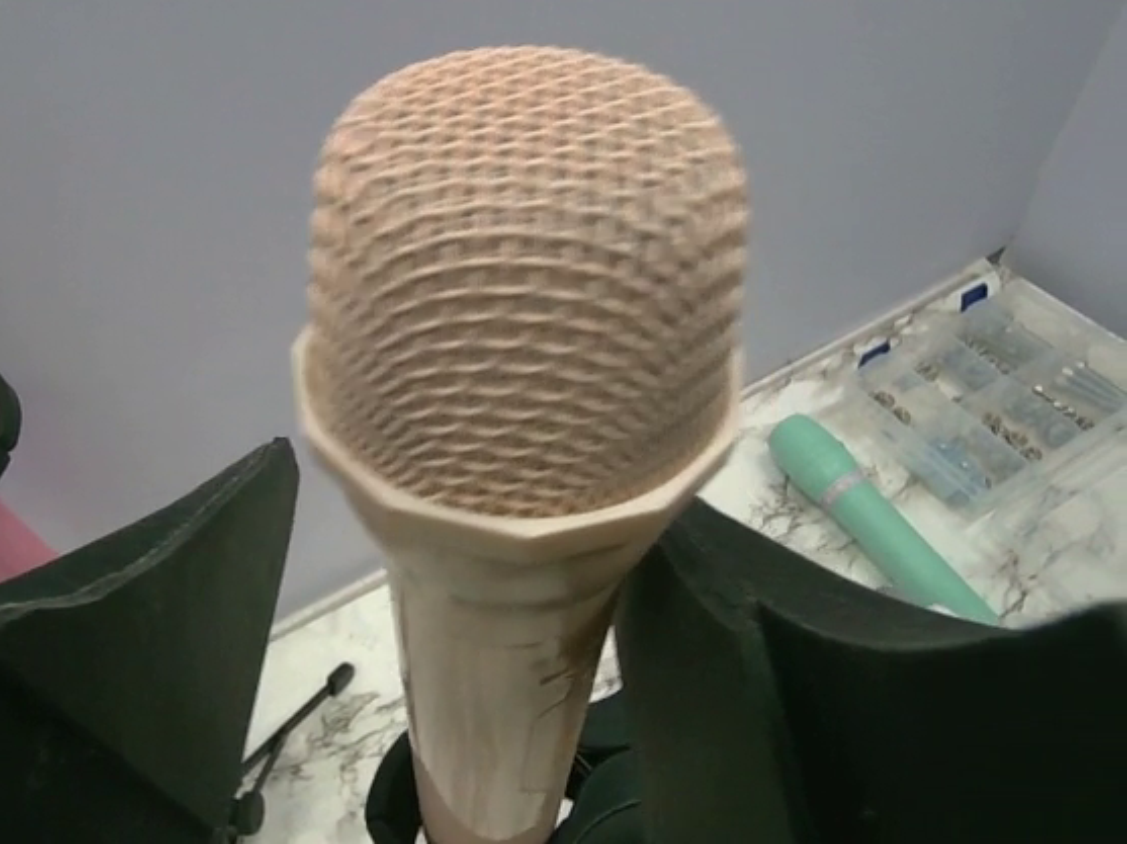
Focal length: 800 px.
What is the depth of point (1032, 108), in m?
0.62
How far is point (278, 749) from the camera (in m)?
0.50
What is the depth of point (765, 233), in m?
0.56
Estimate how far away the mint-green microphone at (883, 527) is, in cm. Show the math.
Actual size ≈ 3.4 cm
Endpoints: (863, 547), (899, 512)
Apparent size = √((899 − 863)² + (547 − 512)²) = 50 px
Distance = focal length × actual size ÷ apparent size = 800 × 3.4 ÷ 50 = 54.4 cm
